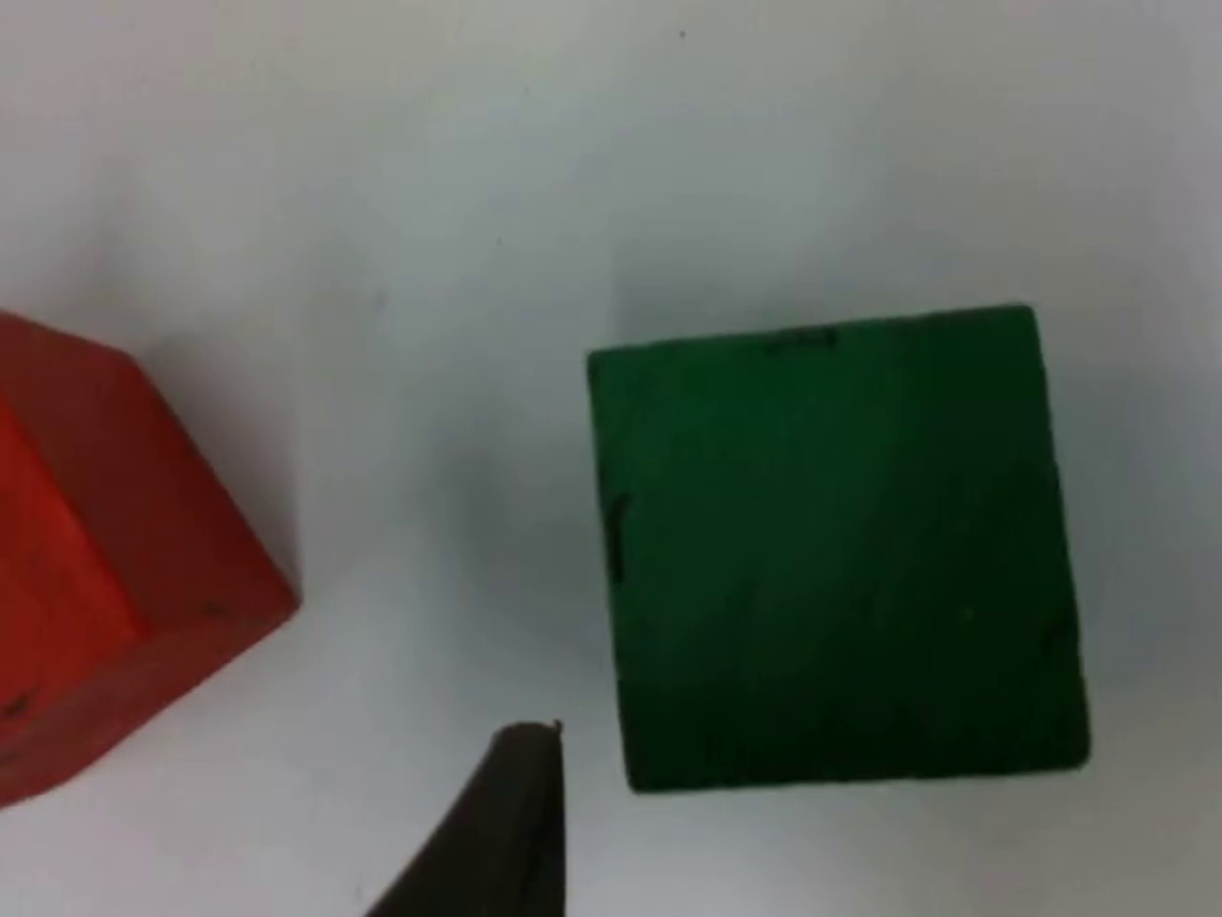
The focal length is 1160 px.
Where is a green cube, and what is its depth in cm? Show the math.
Position in the image: (839, 547)
Endpoints: (610, 580), (1066, 534)
Span in pixels = √((1066 - 610)² + (580 - 534)²) = 458 px
True span ≈ 4.7 cm
Distance from the camera = focal length · true span / span in pixels = 1160 · 4.7 / 458 = 11.9 cm
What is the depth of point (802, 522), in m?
0.122
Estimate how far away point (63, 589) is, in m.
0.135
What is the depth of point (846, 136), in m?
0.178
